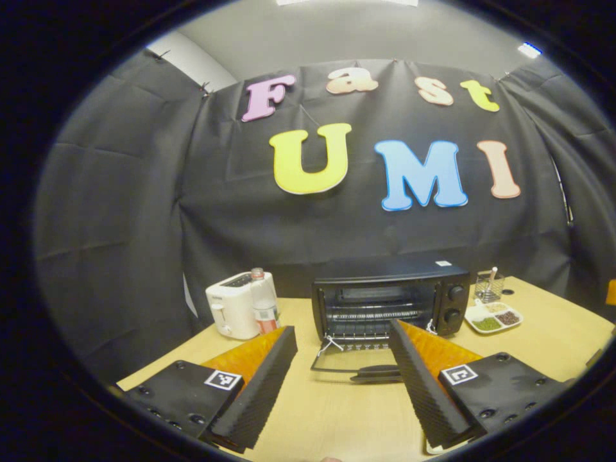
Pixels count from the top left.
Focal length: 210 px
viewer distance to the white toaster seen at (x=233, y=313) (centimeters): 49.2
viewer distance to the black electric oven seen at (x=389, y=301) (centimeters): 55.9
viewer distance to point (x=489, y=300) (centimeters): 43.4
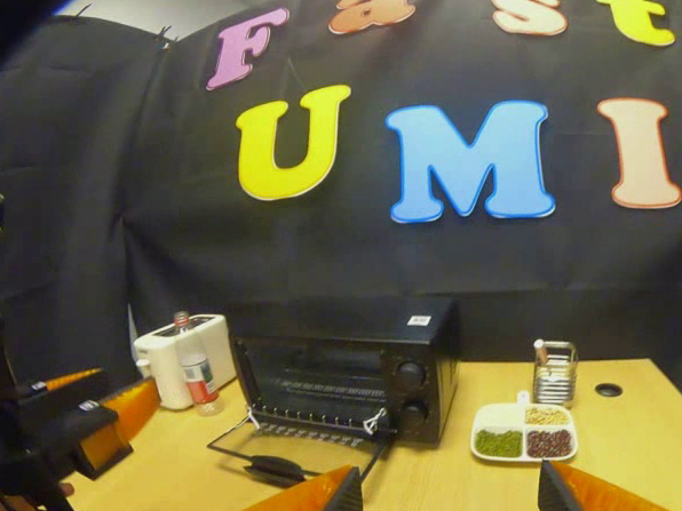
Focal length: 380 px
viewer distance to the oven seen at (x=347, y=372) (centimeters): 60.6
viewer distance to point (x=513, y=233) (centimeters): 64.6
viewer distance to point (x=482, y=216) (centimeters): 66.9
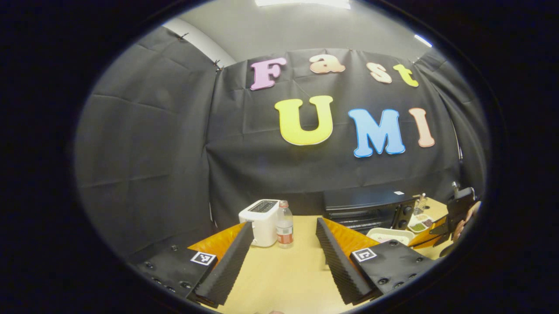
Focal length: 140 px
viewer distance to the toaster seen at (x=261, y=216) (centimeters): 47.2
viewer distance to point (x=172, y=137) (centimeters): 65.3
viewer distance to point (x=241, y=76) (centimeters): 99.1
